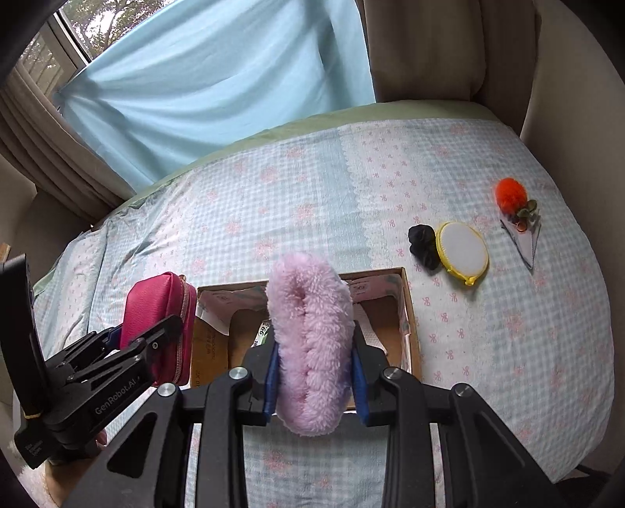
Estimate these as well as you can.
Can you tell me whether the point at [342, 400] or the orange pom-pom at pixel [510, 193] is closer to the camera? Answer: The point at [342, 400]
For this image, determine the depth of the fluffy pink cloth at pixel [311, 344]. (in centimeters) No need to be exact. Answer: 9 centimeters
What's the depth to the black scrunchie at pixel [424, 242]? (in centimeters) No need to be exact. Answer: 36 centimeters
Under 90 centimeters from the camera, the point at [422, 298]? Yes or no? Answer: Yes
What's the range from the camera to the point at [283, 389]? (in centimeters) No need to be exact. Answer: 9 centimeters
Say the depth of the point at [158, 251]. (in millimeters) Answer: 591 millimeters
